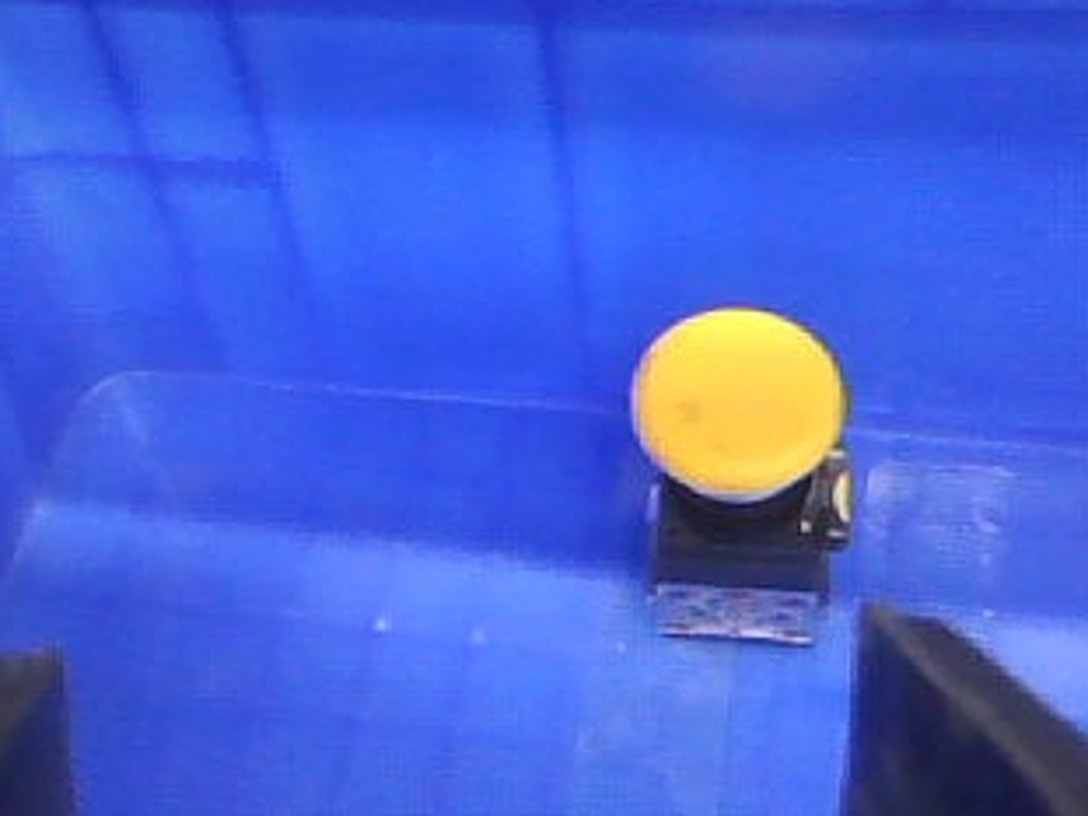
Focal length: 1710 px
Edge to edge, the yellow button spans 3.7 cm.
